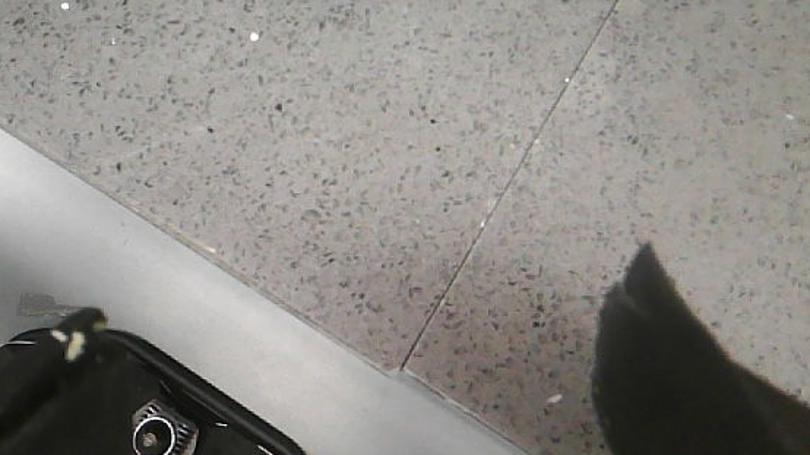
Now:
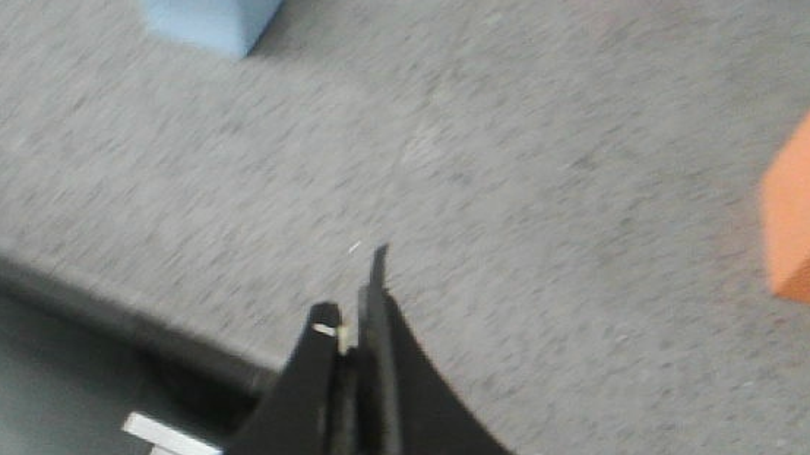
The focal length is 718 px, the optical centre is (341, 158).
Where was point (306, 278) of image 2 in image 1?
[416, 264]
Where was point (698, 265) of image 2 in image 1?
out of view
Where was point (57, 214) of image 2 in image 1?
[106, 125]
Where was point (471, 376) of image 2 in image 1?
hidden
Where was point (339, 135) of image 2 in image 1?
[480, 51]
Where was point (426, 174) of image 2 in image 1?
[591, 130]
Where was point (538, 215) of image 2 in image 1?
[737, 214]
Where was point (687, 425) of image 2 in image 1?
out of view
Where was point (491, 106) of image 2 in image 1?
[699, 30]
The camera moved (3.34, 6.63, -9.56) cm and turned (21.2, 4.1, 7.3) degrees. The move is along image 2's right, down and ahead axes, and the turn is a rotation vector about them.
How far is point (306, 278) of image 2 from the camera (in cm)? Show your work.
Same point in image 1: (416, 264)
Lens distortion: small
With the camera's turn undone = (416, 264) rotated by (-21.2, -4.1, -7.3) degrees = (403, 554)
Parallax in y = 554 - 278 = 276 px
Pixels from centre = 554 - 158 = 396 px
Depth = (focal length * move down - pixels from centre * move ahead) / parallax = (718 * 6.63 - 396 * (-9.56)) / 276 = (4760.34 - (-3785.76)) / 276 = 8546.1 / 276 = 31.0 cm
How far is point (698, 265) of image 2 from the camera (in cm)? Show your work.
Same point in image 1: out of view, so can't triangulate
Estimated depth ≈ 31.5 cm
